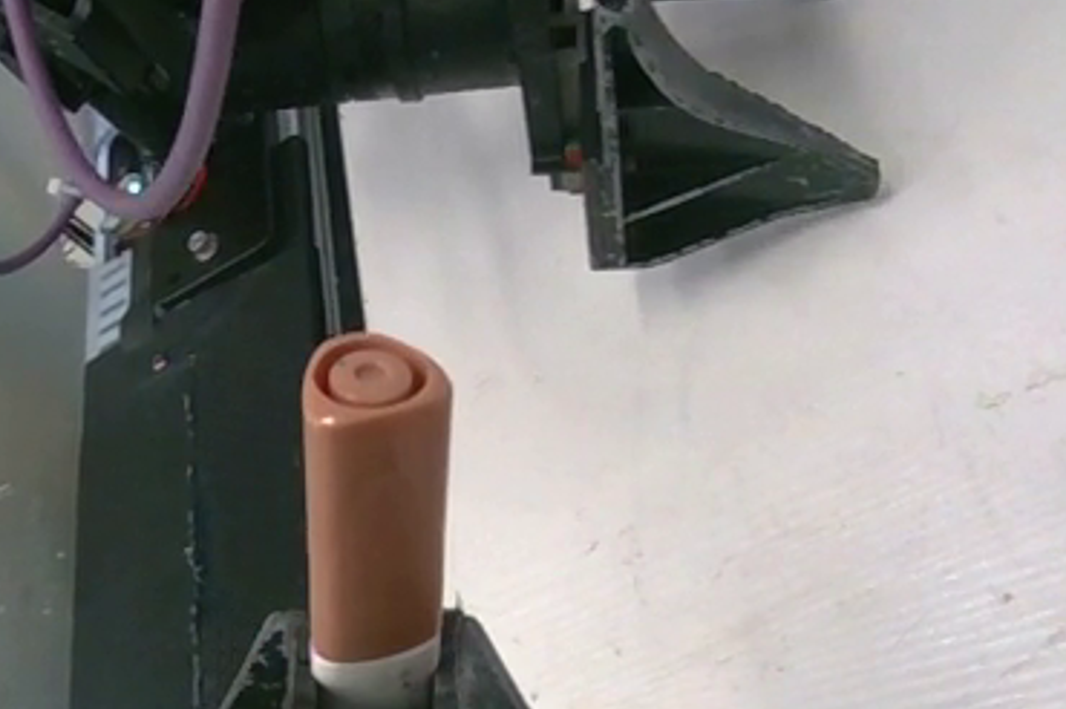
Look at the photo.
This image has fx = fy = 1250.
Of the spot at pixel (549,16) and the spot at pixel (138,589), the spot at pixel (138,589) is lower.
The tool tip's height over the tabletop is 20.6cm.
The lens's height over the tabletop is 32.2cm.
